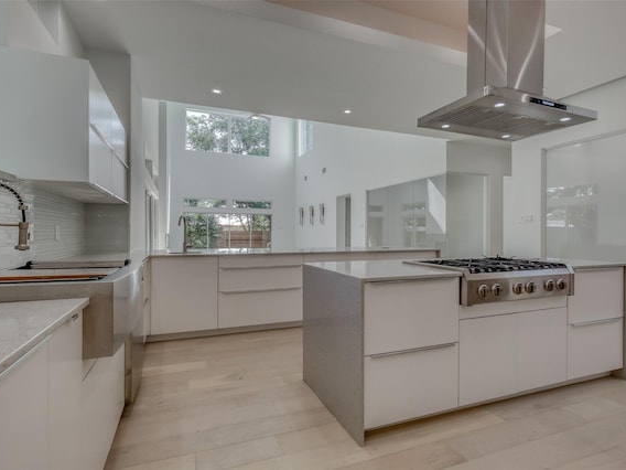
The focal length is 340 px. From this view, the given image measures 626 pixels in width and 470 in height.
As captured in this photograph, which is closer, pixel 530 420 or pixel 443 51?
pixel 530 420

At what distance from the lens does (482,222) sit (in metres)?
6.49

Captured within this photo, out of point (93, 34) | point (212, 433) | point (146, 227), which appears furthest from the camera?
point (146, 227)

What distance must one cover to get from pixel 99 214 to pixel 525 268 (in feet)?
11.2

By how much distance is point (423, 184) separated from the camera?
20.7 ft

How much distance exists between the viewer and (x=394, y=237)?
276 inches

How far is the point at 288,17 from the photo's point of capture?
8.69 ft

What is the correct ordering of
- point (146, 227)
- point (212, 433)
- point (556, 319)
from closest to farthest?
point (212, 433) < point (556, 319) < point (146, 227)

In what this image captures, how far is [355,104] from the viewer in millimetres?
4448

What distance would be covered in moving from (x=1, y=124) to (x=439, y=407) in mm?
2594

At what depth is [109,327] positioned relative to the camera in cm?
122

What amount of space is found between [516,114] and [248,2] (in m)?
2.01

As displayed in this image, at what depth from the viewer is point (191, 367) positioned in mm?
2657

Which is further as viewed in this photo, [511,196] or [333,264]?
[511,196]

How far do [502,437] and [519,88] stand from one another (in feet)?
6.60

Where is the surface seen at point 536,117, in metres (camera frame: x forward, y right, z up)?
(2.06, 1.36, 0.72)

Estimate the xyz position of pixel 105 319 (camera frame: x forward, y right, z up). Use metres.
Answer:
(1.22, -0.73, -0.30)

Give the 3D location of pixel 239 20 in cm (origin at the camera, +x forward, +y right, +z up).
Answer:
(268, -57, 168)

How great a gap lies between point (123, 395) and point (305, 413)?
100cm

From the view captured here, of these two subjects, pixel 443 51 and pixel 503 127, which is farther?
pixel 443 51

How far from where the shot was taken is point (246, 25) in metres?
2.74

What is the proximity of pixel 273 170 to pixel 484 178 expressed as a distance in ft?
22.9

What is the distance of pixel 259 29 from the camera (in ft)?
9.12
